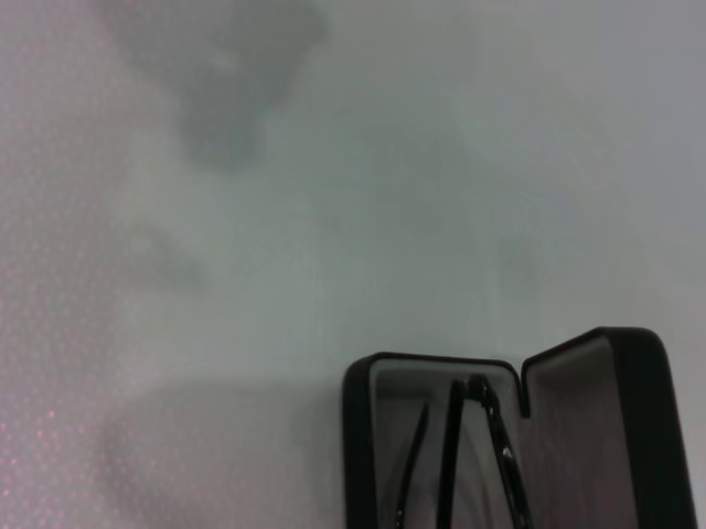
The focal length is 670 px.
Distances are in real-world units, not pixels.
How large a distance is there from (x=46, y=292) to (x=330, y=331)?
0.266 feet

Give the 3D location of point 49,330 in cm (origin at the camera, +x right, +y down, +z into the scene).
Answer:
(-7.5, 1.5, 16.3)

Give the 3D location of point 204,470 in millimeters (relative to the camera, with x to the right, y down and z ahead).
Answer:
(-41, 53, 176)

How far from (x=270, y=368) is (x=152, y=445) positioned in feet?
0.13

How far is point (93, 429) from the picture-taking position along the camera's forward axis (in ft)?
0.54

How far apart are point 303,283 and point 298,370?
27 mm

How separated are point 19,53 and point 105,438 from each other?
10.1cm

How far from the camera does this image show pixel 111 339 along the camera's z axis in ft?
0.56

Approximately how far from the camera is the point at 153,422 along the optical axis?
0.17m

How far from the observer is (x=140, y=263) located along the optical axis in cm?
18.0

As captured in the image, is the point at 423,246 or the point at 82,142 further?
the point at 423,246

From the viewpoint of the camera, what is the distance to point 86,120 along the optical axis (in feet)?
0.59

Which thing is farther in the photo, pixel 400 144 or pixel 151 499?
pixel 400 144

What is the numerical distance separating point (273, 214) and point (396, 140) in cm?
6.3

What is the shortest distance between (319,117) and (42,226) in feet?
0.32

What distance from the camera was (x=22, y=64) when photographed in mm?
174

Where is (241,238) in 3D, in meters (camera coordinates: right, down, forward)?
(-0.035, -0.008, 0.198)

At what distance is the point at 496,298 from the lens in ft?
0.84

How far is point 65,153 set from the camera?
0.17 m

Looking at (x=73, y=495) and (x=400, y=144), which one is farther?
(x=400, y=144)

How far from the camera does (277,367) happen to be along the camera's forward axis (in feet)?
0.64
